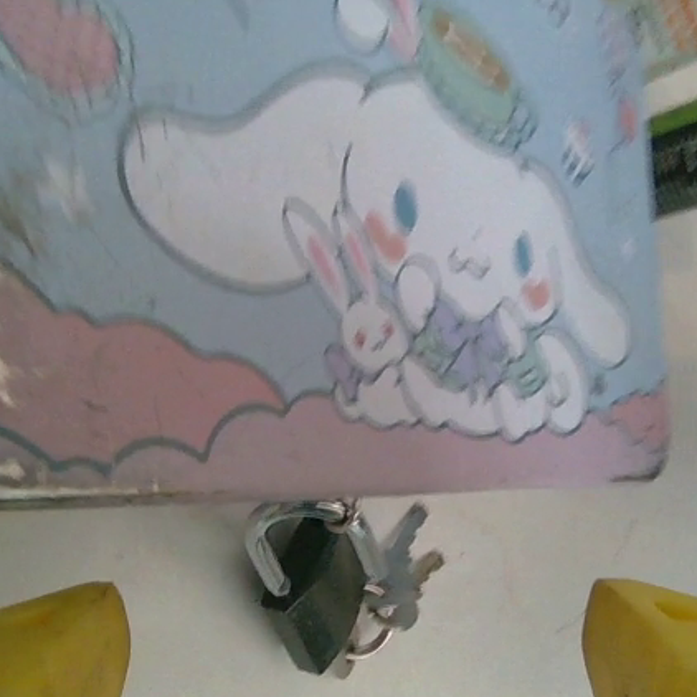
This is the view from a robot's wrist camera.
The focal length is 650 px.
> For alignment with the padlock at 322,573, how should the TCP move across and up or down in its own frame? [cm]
left: 0.7 and down: 3.7
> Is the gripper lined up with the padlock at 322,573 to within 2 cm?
no
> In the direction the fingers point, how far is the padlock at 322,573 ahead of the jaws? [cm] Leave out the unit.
4.9
